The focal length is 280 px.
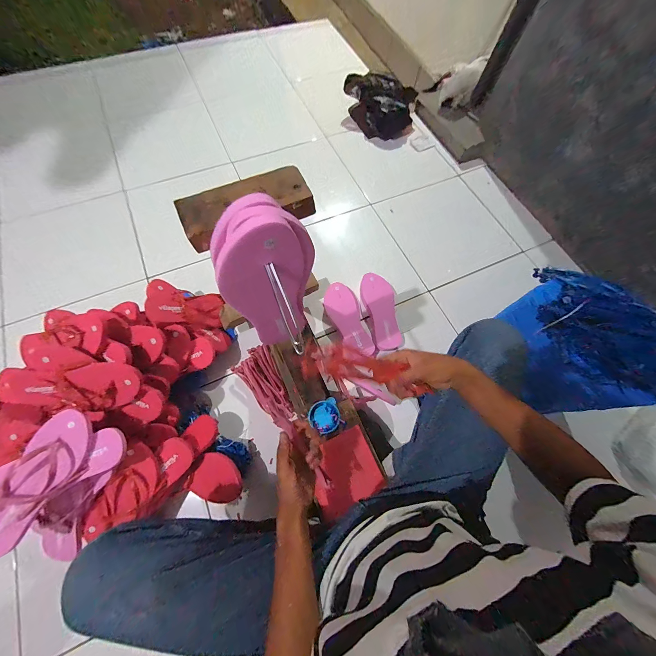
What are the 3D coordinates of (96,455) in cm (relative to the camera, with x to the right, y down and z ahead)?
(-42.2, 23.1, 50.9)

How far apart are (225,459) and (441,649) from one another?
576 mm

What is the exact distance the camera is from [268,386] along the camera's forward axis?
723 millimetres

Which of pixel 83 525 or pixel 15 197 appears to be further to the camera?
pixel 15 197

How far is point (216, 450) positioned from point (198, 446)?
0.044m

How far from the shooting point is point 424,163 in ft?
3.732

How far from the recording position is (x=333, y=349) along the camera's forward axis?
31.89 inches

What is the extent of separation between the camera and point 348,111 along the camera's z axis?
44.89 inches

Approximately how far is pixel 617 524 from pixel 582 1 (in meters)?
1.114

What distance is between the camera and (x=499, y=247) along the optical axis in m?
1.005

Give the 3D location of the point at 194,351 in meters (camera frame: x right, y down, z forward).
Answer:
(-0.331, 0.059, 0.692)

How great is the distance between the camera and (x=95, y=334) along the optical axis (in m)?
0.565

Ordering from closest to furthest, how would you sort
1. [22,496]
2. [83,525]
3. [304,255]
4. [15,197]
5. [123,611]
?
1. [304,255]
2. [123,611]
3. [22,496]
4. [83,525]
5. [15,197]

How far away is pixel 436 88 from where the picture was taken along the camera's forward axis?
3.901 ft

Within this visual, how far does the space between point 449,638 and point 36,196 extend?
1.590m

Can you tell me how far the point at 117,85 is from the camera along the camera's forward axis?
43.71 inches

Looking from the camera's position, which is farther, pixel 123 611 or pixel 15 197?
pixel 15 197

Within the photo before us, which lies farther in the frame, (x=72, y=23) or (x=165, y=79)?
(x=72, y=23)

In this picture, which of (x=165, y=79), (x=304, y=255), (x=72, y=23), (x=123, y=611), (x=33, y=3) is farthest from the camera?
(x=72, y=23)

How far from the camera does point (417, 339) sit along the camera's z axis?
32.21 inches

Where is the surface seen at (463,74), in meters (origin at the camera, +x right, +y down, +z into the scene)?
(0.530, -0.992, 1.095)

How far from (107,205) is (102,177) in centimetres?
11.4

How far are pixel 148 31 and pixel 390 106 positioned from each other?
6.167ft
